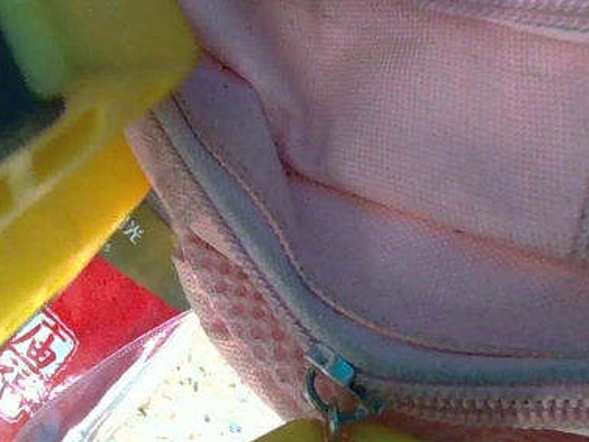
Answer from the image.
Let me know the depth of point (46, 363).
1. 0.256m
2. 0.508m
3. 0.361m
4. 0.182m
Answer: 4
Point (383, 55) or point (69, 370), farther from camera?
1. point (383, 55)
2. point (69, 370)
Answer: 2
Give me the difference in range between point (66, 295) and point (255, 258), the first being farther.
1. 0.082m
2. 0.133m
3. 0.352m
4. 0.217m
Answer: 1
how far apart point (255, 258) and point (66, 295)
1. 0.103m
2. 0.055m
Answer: 1
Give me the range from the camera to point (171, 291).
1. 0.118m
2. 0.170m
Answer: 2
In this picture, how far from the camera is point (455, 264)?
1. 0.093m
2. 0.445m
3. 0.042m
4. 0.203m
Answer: 1
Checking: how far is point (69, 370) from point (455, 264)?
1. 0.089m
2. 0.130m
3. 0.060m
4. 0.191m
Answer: 2
